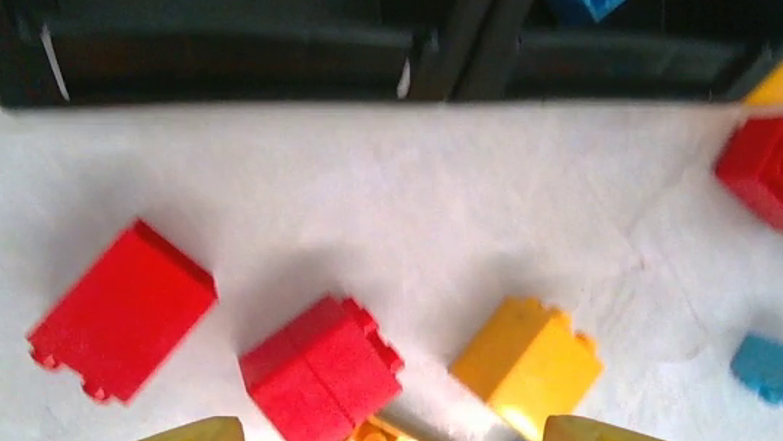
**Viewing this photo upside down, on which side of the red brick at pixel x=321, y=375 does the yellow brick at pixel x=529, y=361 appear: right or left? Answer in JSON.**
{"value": "left"}

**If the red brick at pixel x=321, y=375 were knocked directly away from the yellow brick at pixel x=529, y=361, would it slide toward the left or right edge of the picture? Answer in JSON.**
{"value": "left"}

